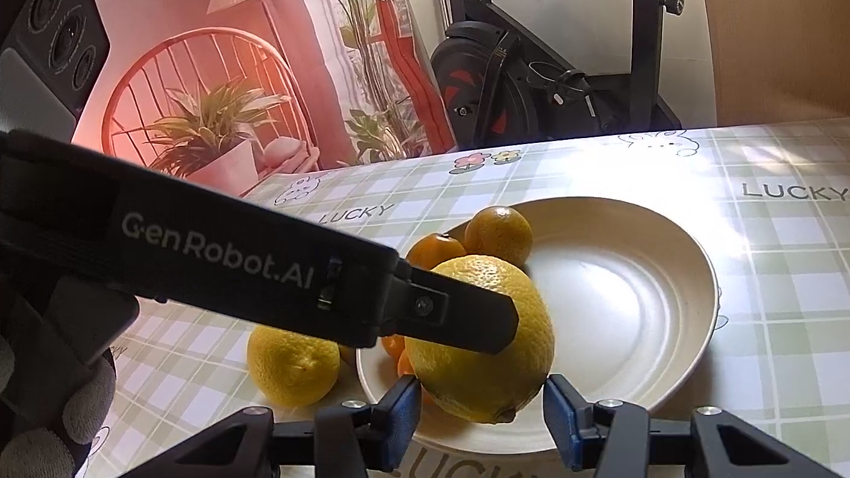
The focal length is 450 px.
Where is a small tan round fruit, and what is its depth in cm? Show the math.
Location: (500, 232)
Endpoints: (468, 224), (532, 242)
Size in pixels = √((532 - 468)² + (242 - 224)²) = 66 px
Real size ≈ 4.0 cm
Distance from the camera = focal length · real size / size in pixels = 450 · 4.0 / 66 = 27.3 cm
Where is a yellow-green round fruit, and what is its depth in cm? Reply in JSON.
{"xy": [296, 368], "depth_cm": 21.4}
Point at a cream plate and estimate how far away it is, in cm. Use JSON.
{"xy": [627, 286], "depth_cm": 24.2}
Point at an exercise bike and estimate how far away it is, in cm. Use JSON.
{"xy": [507, 88], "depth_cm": 114.1}
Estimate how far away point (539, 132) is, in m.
1.199
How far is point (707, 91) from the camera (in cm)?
105.2
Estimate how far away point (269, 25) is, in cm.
70.0
